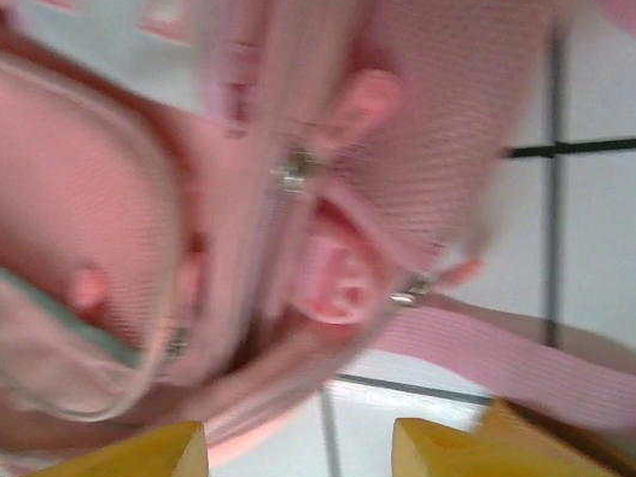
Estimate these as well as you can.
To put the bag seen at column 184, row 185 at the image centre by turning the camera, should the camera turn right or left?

Left.

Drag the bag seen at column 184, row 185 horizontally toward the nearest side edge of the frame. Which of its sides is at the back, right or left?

Right.

